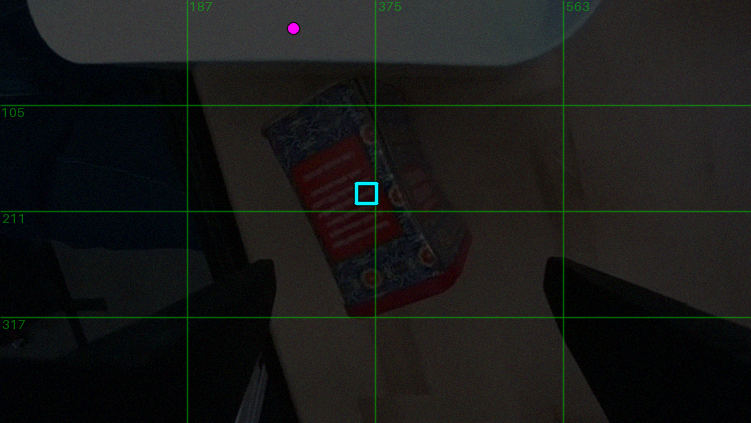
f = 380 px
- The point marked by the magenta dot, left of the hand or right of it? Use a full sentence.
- Aligning the TCP with the point marked by the magenta dot requires a shift to the left.
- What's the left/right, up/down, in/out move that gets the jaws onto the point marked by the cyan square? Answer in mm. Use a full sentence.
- In the tool frame, the point marked by the cyan square is offset from the fingertips by 13 mm left, 17 mm up and 26 mm forward.
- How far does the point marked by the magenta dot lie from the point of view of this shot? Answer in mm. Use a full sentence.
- From where the picture was taken, the point marked by the magenta dot is about 192 mm away.
